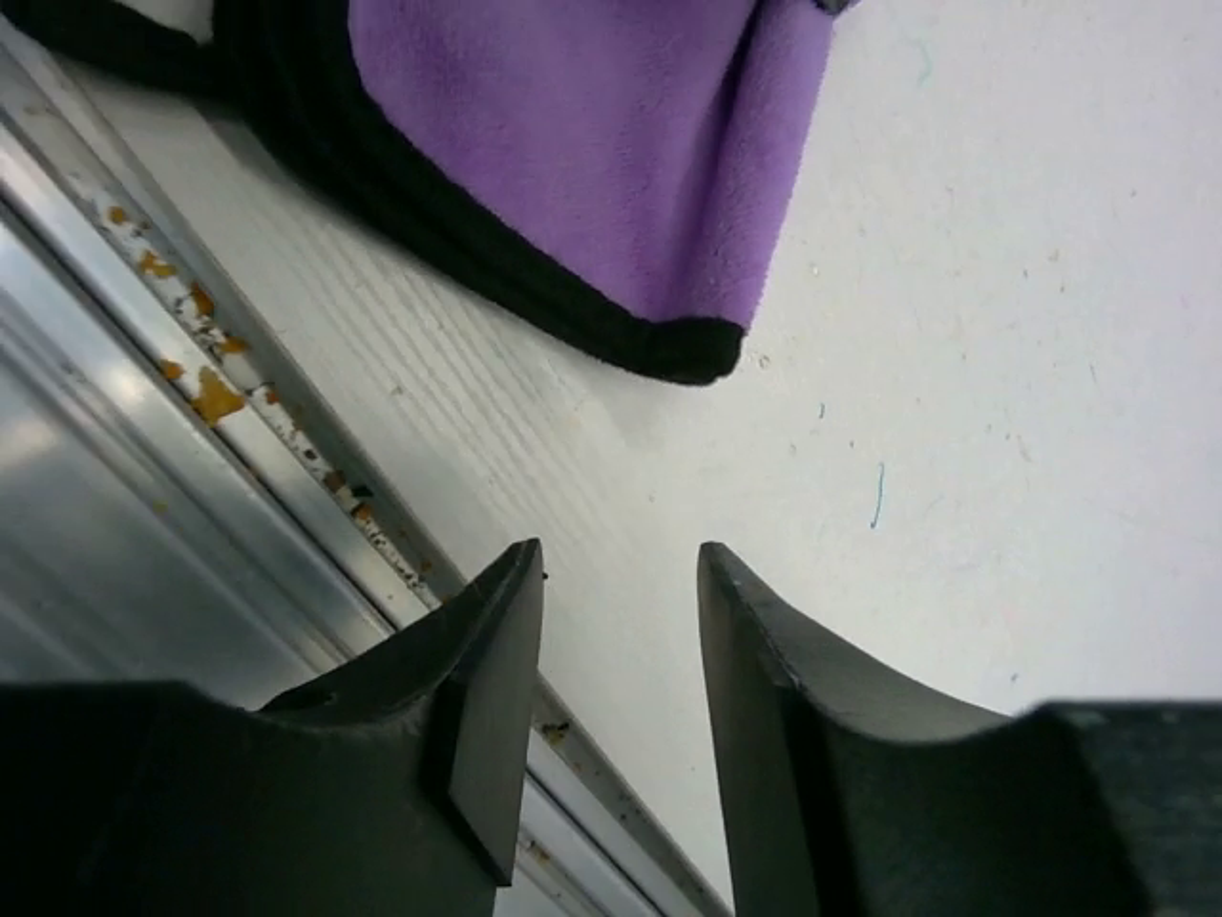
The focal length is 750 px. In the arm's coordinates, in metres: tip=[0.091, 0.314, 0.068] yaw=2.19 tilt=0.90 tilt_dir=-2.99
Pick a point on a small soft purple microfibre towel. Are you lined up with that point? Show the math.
Small soft purple microfibre towel: at (631, 132)
Spot straight below the gripper: (508, 517)
Gap right in the picture ≈ 0.025 m
Gap up in the picture ≈ 0.099 m
Picture right, in the arm's axes = (cos(yaw), sin(yaw)) = (cos(2.19), sin(2.19)) = (-0.580, 0.814)
Picture up, in the arm's axes = (-sin(yaw), cos(yaw)) = (-0.814, -0.580)
Move = gap right × picture right + gap up × picture up = 0.025 × (-0.580, 0.814) + 0.099 × (-0.814, -0.580) = (-0.095, -0.037) m
New position = tip + move = (0.091, 0.314) + (-0.095, -0.037) = (-0.004, 0.277) m
Length of the move = √((-0.095)² + (-0.037)²) = 0.102 m
Lined up (within 0.02 m)? 0.102 ≥ 0.02, so no
